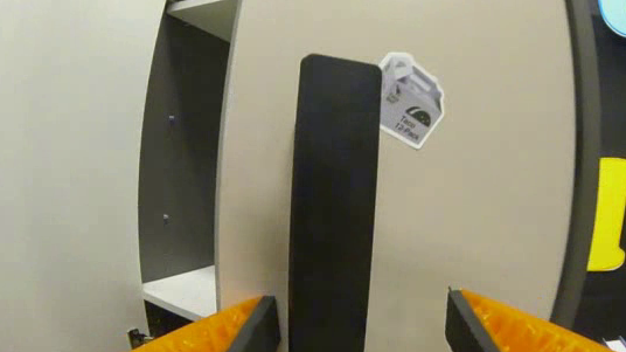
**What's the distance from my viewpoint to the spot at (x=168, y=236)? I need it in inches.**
about 20.6in

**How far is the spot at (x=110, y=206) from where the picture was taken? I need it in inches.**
about 16.6in

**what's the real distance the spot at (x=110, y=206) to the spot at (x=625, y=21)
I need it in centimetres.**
about 116.7cm

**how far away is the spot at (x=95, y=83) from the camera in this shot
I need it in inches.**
about 14.9in

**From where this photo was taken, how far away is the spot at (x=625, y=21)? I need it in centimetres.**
about 62.1cm

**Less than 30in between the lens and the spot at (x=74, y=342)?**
yes

